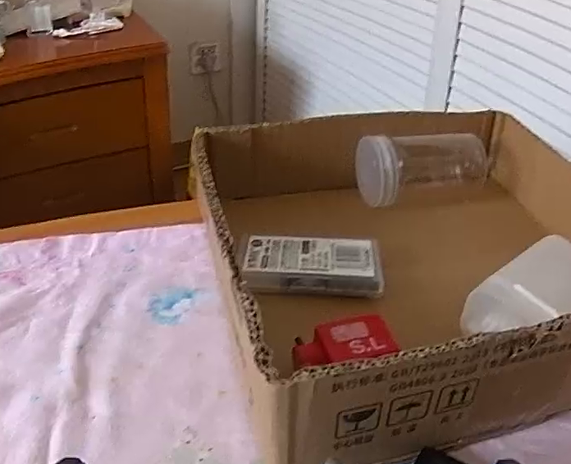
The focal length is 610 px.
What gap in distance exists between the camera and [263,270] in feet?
1.171

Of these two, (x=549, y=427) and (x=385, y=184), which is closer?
(x=549, y=427)

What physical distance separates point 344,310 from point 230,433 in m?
0.099

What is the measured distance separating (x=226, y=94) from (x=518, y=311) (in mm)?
1442

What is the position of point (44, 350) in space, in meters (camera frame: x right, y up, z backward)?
(-0.145, -0.068, -0.342)

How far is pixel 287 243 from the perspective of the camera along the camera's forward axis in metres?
0.387

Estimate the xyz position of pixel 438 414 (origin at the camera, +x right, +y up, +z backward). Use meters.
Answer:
(0.071, -0.083, -0.266)

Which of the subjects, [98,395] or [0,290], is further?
[0,290]

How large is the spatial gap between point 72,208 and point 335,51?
621mm

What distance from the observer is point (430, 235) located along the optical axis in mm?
427

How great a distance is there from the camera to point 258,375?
0.240 m

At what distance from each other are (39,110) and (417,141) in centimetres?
83.6

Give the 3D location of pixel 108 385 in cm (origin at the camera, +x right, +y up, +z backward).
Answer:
(-9.8, -8.3, -32.1)

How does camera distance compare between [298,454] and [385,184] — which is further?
[385,184]

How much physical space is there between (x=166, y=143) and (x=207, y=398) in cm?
96.1

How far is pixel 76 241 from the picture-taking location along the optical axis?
43.2cm

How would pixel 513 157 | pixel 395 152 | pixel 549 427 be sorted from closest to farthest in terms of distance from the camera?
pixel 549 427, pixel 395 152, pixel 513 157

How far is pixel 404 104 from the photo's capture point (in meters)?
1.018

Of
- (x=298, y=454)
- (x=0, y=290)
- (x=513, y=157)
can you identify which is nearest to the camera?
(x=298, y=454)

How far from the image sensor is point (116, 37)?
1.123 meters

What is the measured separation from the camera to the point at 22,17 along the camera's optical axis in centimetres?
117.2

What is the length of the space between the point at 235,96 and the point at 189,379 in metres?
1.408

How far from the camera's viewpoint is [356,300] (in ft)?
1.176
